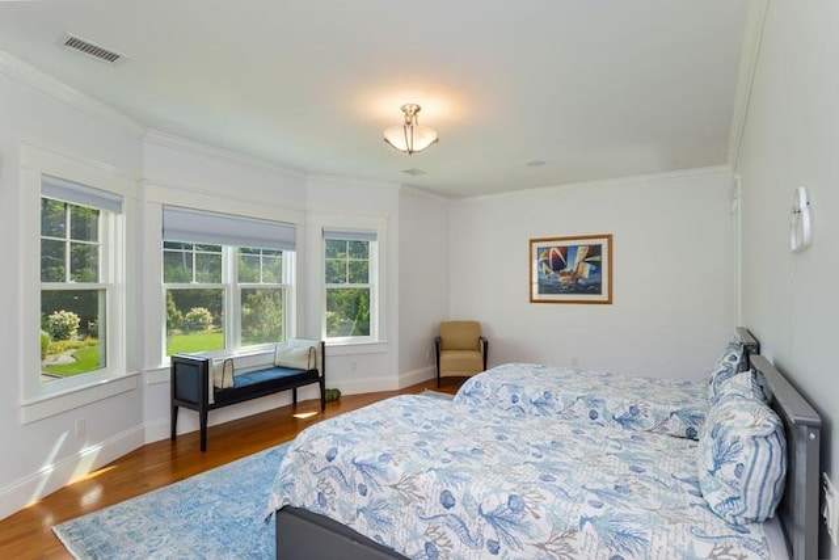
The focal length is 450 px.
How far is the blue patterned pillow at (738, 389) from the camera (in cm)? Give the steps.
Edge pixels: (710, 399), (766, 397)
Physical span ≈ 23.9 cm
Span in the image = √((766 − 710)² + (399 − 397)²) = 56 px
Distance = focal length × physical span ÷ span in the image = 450 × 23.9 ÷ 56 = 192.1 cm
